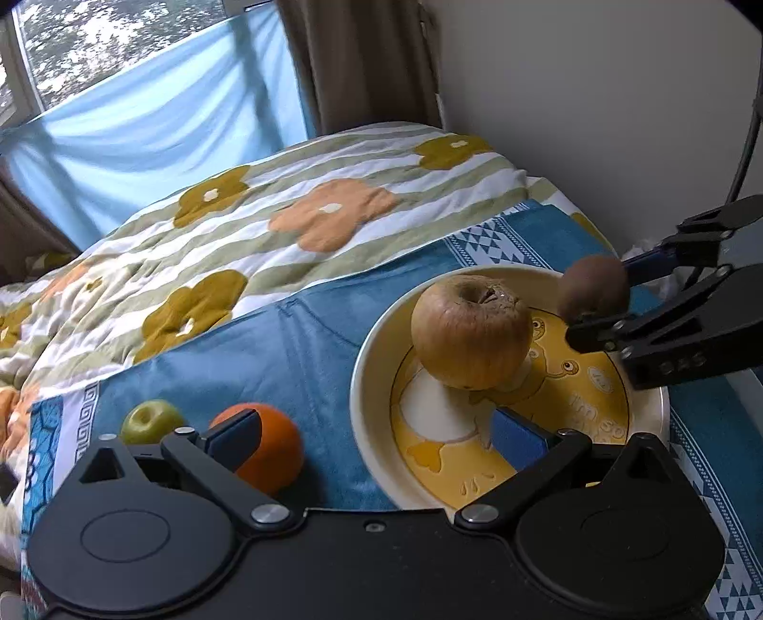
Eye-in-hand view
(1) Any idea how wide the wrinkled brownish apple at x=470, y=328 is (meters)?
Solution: approximately 0.071 meters
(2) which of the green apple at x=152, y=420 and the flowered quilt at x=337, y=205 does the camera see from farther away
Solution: the flowered quilt
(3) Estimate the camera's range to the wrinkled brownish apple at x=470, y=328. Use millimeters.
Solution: approximately 183 millimeters
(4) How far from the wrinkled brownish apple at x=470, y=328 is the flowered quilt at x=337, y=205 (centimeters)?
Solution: approximately 66.7 centimeters
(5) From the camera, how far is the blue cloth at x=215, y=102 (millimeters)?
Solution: approximately 1086 millimeters
